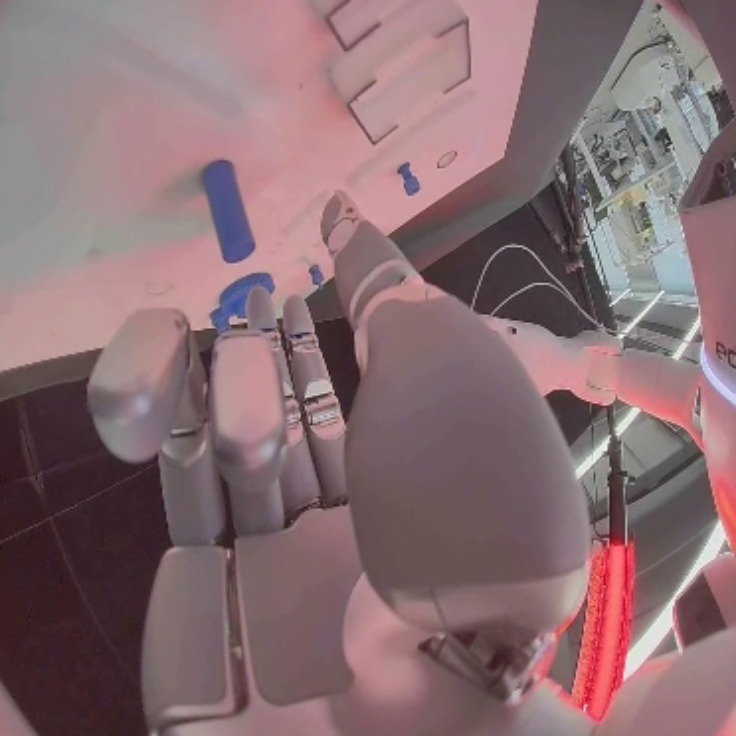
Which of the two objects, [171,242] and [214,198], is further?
[171,242]

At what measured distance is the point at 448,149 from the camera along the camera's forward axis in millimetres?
197

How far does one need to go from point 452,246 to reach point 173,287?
25.43 inches

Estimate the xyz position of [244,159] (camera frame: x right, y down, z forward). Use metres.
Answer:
(-0.067, -0.088, 0.116)

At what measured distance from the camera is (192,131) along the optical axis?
84 mm

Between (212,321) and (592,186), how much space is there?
12.729 ft

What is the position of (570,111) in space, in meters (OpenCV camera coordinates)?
(0.253, -0.250, 0.209)

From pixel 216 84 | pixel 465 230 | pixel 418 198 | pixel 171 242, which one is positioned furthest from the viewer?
pixel 465 230

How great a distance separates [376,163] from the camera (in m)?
0.178

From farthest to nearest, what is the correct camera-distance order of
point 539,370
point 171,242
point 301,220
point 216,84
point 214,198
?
point 539,370, point 301,220, point 171,242, point 214,198, point 216,84

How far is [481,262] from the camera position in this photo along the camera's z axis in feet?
2.235

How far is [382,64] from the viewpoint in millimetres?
87

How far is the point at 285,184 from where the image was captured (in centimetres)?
15.5

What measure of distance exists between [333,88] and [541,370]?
0.417m

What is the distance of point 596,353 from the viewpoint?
0.385m

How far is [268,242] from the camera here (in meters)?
0.206

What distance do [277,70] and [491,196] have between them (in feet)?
1.485

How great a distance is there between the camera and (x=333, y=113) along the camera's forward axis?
12.0 centimetres

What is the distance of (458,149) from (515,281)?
56.8cm

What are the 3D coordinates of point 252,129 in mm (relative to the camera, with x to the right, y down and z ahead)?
(-58, -93, 103)

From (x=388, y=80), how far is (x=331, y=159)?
0.068m

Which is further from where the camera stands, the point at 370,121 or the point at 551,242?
the point at 551,242

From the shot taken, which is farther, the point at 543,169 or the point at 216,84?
the point at 543,169
